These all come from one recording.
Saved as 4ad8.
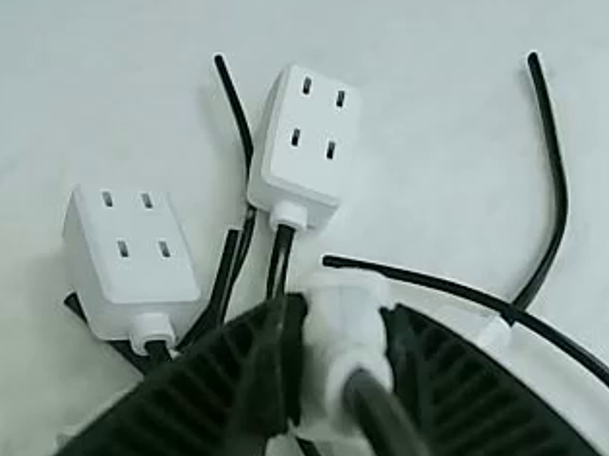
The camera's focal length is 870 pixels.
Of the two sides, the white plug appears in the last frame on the left.
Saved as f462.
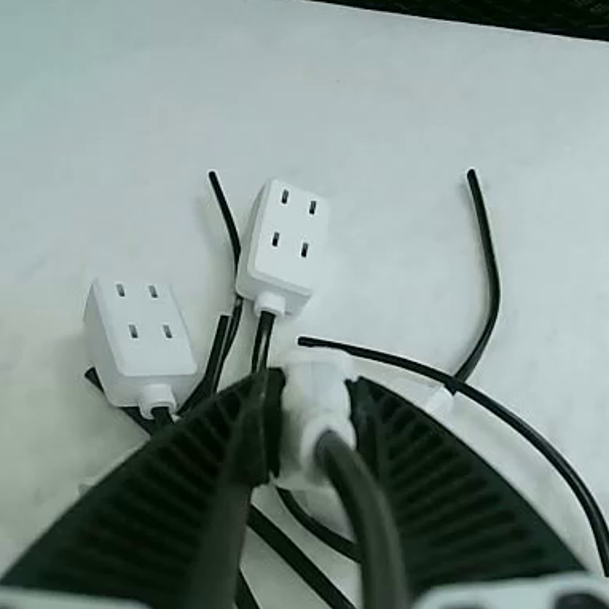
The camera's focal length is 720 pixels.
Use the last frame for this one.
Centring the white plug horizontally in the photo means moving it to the right.
